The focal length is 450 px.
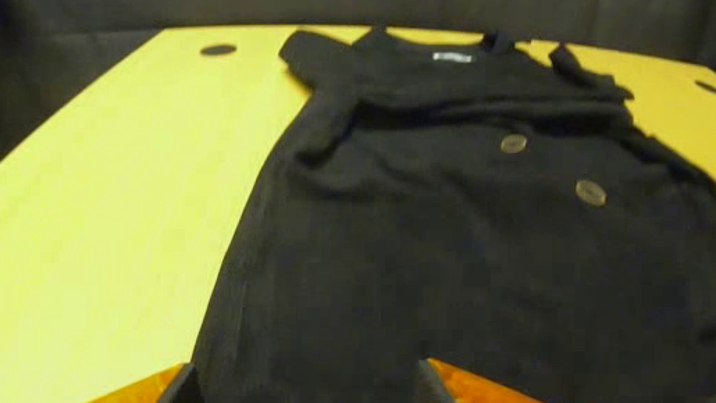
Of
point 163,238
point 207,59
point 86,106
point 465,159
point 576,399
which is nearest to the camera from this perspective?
point 576,399

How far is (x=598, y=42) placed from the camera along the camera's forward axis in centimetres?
70.7

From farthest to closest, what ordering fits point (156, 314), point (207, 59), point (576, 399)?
point (207, 59), point (156, 314), point (576, 399)

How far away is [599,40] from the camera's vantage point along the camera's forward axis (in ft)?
2.31

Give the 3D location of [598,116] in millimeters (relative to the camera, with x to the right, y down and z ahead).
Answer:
(204, -76, 324)

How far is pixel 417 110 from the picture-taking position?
333mm

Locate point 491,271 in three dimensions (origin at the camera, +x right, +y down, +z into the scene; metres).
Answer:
(0.068, 0.041, 0.214)

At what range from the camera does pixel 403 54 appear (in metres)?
0.45

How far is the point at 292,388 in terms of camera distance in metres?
0.16

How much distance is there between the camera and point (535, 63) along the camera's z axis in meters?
0.44

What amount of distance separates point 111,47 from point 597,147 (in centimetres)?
78.8

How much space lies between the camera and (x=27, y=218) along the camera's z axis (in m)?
0.23

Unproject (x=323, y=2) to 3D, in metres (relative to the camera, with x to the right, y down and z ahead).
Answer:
(-0.051, -0.373, 0.656)

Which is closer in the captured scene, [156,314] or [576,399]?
[576,399]

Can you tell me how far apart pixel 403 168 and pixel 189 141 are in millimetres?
169

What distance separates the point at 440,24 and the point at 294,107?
1.450ft

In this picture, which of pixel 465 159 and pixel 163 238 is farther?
pixel 465 159

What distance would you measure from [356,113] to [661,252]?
0.24 meters

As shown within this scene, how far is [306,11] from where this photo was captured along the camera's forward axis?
66.7cm

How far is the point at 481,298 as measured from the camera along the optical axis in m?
0.20

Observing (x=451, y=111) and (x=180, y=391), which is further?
(x=451, y=111)

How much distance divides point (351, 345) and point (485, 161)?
0.570 ft

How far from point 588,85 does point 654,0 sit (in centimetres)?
56.6
